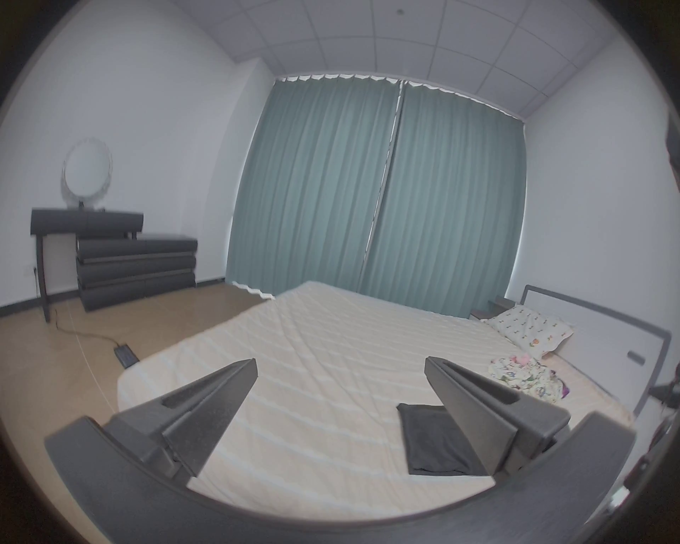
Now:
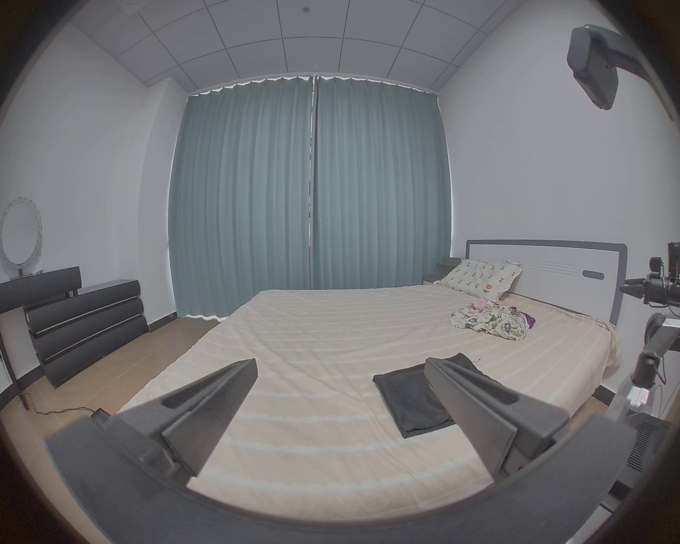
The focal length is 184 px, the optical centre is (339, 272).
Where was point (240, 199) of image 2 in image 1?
[310, 189]
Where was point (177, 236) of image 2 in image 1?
[243, 209]
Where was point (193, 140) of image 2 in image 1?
[274, 123]
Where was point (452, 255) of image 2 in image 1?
[506, 296]
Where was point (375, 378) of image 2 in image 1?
[400, 406]
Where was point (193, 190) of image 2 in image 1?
[266, 170]
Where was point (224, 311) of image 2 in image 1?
[269, 289]
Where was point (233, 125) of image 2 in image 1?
[316, 116]
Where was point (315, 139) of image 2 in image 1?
[394, 144]
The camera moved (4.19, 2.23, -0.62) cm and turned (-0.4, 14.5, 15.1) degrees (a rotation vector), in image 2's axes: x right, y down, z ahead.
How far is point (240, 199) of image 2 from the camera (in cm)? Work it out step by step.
Same point in image 1: (310, 189)
Lens distortion: too large to triangulate
Depth by eye ≈ 169.0 cm
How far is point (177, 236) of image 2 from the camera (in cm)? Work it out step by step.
Same point in image 1: (243, 209)
Lens distortion: too large to triangulate
Depth by eye ≈ 164.4 cm
